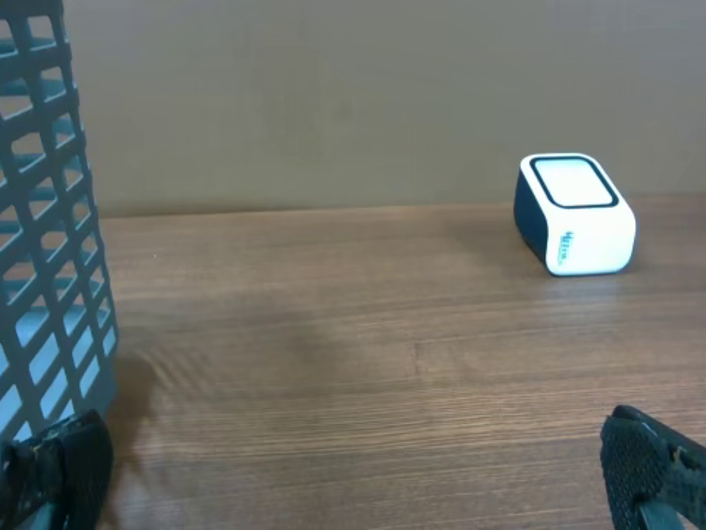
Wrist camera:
Operator: Camera-to-pixel (184, 21) range (cm)? A rough figure will do. Format: JSON
Robot: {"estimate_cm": 52}
Operator: What's the camera's distance to pixel (183, 253) (cm)? A rough figure will do. Format: JSON
Robot: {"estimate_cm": 53}
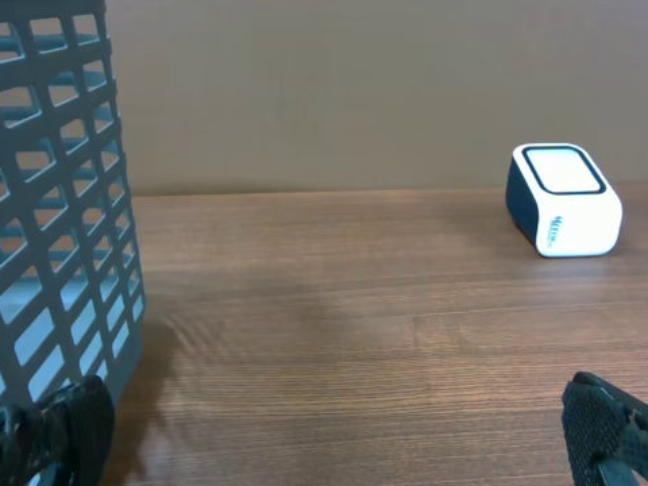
Operator: Camera-to-pixel (273, 359) range (cm)? A rough figure will do. Format: JSON
Robot: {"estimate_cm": 34}
Operator: What's the camera's distance to pixel (392, 114) (cm)? A rough figure will do. Format: JSON
Robot: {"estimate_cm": 58}
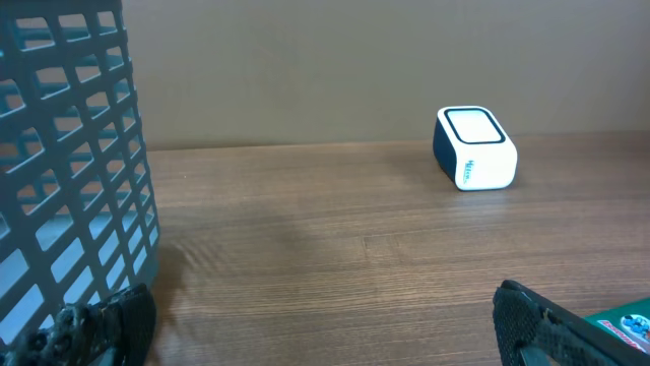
Operator: Camera-to-pixel (267, 189) range (cm)? A rough figure will do. Format: JSON
Robot: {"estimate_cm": 48}
Operator: What's the camera's distance to pixel (479, 287) (cm)? A rough figure will do. Format: JSON
Robot: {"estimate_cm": 32}
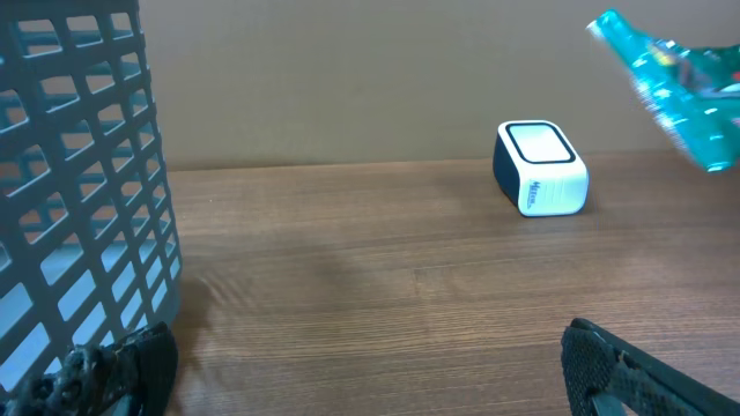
Operator: Camera-to-pixel (274, 376) range (cm)? A rough figure will do. Format: JSON
Robot: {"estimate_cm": 28}
Operator: What's the camera's distance to pixel (101, 188) (cm)? A rough figure will do. Format: JSON
Robot: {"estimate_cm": 21}
